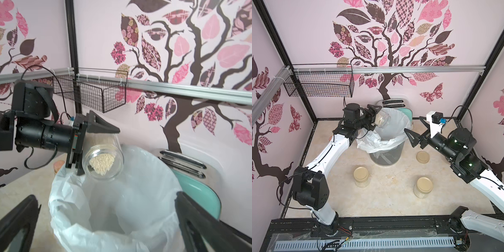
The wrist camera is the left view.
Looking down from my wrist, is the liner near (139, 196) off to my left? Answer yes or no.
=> No.
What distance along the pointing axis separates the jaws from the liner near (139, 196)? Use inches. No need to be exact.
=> About 8 inches.
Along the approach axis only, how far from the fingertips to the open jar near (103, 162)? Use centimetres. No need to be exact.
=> About 16 centimetres.
